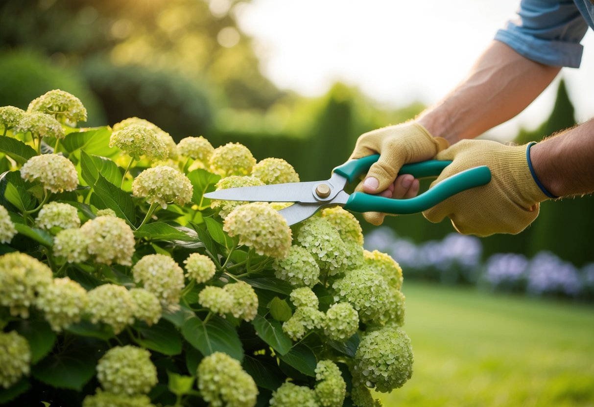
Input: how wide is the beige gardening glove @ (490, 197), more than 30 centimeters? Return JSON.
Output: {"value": false}
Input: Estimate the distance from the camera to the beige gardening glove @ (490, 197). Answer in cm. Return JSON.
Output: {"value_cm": 92.9}
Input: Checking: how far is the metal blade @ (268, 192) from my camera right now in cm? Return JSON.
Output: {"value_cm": 85.5}
